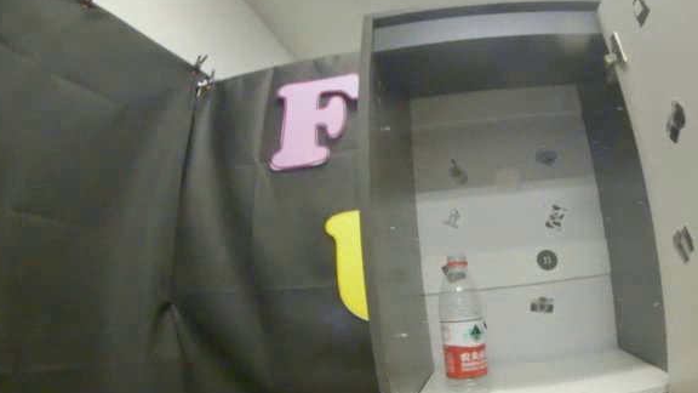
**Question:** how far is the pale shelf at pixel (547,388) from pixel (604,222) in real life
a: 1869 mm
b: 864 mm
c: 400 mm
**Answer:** c

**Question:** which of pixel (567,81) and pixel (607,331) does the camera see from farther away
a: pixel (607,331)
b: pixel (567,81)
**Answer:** b

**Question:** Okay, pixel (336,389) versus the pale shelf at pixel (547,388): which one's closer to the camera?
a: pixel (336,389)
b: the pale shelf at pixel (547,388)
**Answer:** b

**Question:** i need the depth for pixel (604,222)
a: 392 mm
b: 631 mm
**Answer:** b

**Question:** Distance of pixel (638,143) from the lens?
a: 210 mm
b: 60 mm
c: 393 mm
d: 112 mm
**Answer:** c

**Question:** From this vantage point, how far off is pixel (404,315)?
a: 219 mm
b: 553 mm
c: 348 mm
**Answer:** b

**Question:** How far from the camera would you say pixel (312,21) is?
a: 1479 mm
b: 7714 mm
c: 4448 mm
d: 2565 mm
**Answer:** d

